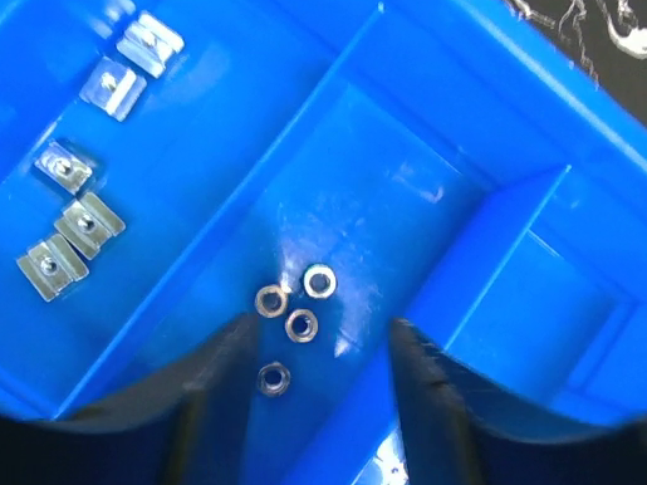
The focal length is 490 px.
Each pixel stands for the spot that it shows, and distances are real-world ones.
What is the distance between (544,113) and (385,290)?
0.305 feet

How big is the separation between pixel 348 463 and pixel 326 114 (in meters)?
0.137

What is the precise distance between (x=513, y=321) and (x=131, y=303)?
16.3 centimetres

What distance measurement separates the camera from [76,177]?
0.622 ft

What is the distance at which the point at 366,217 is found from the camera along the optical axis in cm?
21.0

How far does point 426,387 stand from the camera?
10.5cm

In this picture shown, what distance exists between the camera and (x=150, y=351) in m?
0.193

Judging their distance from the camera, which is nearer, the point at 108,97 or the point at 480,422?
the point at 480,422

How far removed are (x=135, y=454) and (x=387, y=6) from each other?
0.149 metres

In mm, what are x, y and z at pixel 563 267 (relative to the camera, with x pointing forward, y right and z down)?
(219, 108, 11)

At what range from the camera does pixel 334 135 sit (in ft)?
0.689

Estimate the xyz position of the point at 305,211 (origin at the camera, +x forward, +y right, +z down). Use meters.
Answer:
(0.207, -0.007, -0.013)

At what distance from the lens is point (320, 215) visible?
0.680 ft

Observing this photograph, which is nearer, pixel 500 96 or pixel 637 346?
pixel 500 96

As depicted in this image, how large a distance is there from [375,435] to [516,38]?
127 millimetres

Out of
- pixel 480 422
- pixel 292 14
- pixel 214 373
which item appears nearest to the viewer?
pixel 480 422

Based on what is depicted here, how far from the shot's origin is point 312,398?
20.1 centimetres

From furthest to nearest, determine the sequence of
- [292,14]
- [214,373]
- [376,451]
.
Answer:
[292,14], [376,451], [214,373]

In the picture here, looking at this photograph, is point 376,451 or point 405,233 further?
point 405,233

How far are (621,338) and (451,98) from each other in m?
0.126

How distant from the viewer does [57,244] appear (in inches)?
7.37

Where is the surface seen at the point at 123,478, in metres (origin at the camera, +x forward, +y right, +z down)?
(0.060, -0.025, 0.030)

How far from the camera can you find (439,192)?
0.702 ft
